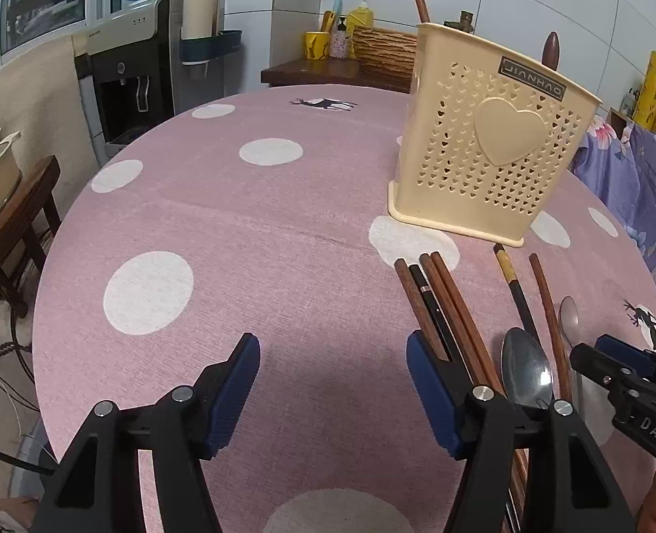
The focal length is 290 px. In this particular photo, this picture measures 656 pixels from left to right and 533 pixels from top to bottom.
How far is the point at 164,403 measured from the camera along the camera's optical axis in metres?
0.064

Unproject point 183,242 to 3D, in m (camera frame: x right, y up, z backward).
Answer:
(-0.107, 0.017, -0.197)

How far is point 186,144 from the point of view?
30.6 centimetres

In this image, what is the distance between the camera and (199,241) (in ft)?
0.651

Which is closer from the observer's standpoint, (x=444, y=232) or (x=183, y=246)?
(x=183, y=246)

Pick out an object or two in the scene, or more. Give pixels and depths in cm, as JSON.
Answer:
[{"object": "cream utensil holder", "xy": [485, 133], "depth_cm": 15.9}]

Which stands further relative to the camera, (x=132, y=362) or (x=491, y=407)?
(x=132, y=362)

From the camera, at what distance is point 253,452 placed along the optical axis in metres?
0.112

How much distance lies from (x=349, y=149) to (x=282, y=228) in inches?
6.15

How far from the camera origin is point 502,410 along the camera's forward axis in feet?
0.204

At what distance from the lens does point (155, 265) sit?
18.0cm

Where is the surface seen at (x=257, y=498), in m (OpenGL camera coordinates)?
(-0.032, -0.104, -0.097)

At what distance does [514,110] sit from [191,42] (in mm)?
693

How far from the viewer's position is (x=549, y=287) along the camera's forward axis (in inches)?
7.72

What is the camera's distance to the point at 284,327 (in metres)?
0.160

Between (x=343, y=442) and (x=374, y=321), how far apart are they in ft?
0.238

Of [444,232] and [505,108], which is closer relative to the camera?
[505,108]

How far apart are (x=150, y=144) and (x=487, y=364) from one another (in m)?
0.425
